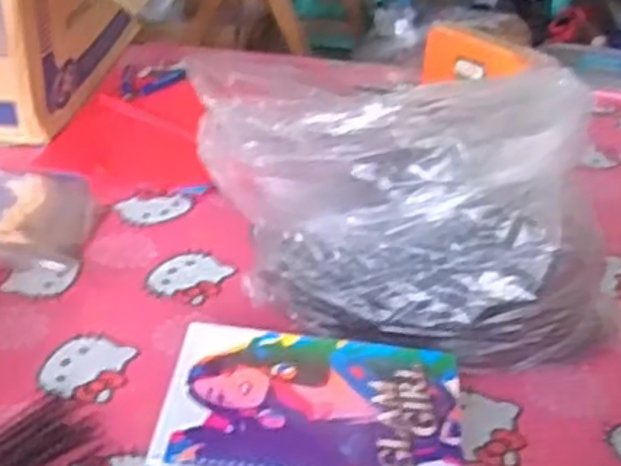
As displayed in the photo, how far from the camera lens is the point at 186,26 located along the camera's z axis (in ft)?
8.35

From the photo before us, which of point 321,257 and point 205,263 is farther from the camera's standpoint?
point 205,263

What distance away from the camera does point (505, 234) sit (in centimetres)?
69.2

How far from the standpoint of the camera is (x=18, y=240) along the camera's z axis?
95.5cm

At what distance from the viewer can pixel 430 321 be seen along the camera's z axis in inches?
28.30

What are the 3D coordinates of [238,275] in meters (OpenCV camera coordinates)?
(-0.070, 0.041, 0.865)

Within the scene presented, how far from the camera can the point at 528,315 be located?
727mm

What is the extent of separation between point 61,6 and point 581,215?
0.69 metres

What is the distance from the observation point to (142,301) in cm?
82.3

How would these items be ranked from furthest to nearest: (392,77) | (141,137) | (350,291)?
(392,77) → (141,137) → (350,291)

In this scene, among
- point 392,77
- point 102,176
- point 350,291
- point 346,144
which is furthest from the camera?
point 392,77

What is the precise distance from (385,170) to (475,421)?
8.45 inches

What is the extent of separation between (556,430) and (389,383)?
15.5cm

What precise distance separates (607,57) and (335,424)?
214.5 centimetres

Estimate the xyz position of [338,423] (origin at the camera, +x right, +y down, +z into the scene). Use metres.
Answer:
(0.020, 0.133, 0.627)

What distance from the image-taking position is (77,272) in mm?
865

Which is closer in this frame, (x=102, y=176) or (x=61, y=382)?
(x=61, y=382)

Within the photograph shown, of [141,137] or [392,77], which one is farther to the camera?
[392,77]

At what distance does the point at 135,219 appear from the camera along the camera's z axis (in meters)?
0.95

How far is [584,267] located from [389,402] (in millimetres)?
228

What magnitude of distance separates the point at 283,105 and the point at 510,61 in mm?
424

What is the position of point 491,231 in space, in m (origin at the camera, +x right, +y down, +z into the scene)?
(0.138, -0.001, 0.695)

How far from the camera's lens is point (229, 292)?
838 mm
